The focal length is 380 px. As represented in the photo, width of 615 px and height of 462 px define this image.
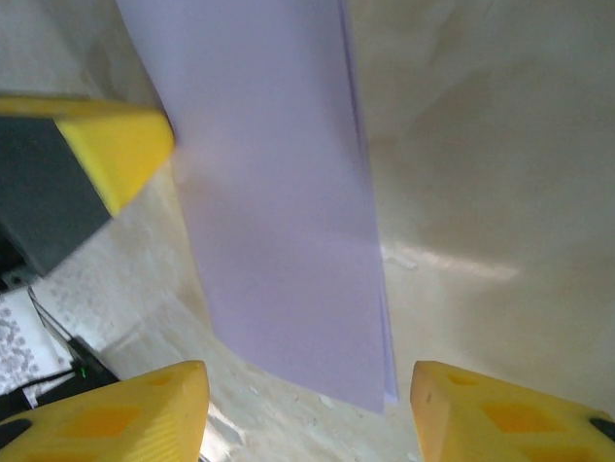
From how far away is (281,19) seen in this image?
0.323 ft

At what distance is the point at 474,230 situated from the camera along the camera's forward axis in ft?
0.28

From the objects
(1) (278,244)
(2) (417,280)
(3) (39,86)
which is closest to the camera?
(2) (417,280)

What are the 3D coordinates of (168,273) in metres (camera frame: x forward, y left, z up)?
(0.210, 0.076, -0.024)

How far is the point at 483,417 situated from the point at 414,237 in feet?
0.14

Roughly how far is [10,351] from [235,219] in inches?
28.85

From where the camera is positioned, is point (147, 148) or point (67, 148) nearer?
point (67, 148)

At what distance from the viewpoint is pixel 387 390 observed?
0.406 ft

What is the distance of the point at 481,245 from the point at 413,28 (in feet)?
0.16

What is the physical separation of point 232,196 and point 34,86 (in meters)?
0.20

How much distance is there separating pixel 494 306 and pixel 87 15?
193 millimetres

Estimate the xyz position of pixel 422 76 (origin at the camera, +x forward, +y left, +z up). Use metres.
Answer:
(0.080, -0.024, 0.032)

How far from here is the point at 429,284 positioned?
0.10 meters

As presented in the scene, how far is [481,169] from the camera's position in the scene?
0.258 ft

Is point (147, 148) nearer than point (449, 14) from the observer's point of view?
No

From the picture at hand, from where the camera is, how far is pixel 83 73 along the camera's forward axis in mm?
189

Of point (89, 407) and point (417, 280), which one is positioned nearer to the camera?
point (89, 407)

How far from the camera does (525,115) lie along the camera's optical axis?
0.07m

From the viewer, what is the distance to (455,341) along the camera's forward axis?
99mm

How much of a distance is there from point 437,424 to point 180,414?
0.05 metres

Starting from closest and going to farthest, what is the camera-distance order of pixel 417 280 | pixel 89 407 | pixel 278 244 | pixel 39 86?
pixel 89 407, pixel 417 280, pixel 278 244, pixel 39 86

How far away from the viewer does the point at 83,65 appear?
0.609 ft

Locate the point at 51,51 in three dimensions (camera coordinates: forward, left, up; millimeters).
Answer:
(204, 137, 97)
